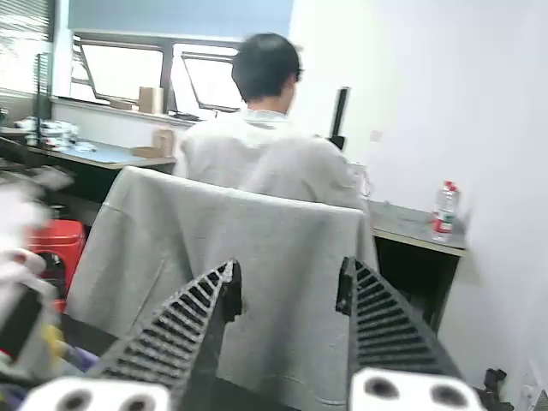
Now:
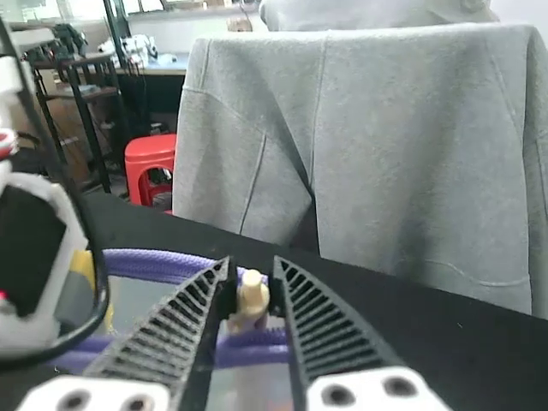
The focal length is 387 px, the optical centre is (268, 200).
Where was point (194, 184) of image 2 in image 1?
[94, 288]
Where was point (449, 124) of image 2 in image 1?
[306, 271]
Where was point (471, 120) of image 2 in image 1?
[321, 270]
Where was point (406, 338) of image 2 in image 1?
out of view
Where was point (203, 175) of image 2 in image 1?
[104, 281]
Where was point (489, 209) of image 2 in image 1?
[331, 339]
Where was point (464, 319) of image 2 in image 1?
out of view
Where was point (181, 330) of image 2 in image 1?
on the gripper
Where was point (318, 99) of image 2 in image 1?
[215, 235]
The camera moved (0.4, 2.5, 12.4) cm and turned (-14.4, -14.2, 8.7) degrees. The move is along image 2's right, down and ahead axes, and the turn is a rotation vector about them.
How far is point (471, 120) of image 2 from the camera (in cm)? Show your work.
In image 1: (321, 270)
Lens distortion: small
With the camera's turn undone = (321, 270) rotated by (14.4, 14.2, -8.7) degrees = (427, 156)
Disparity in x = 427 - 471 = -44 px
Pixels from centre = 427 - 268 = 159 px
Depth = (focal length * move right - pixels from centre * move ahead) / disparity = (387 * 0.4 - 159 * 12.4) / (-44) = (154.8 - 1971.6) / (-44) = -1816.8 / (-44) = 41.3 cm
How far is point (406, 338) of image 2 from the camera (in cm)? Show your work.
In image 1: out of view, so can't triangulate
Estimated depth ~ 32.7 cm
